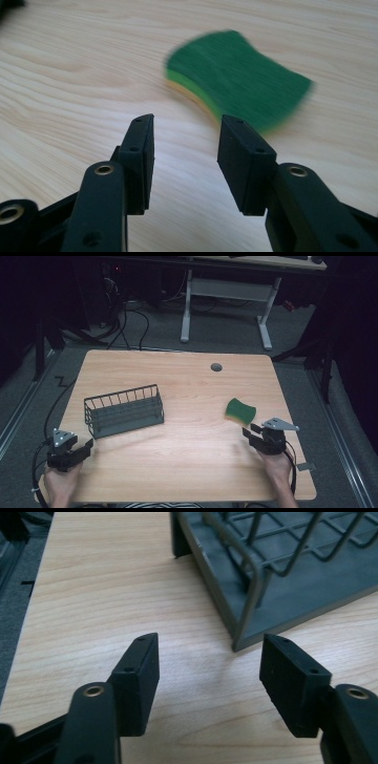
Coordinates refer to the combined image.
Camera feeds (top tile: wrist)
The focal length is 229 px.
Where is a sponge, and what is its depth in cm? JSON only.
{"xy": [240, 87], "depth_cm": 16.3}
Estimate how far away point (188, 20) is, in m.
0.266
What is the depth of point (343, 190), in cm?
14.4
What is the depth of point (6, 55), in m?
0.242
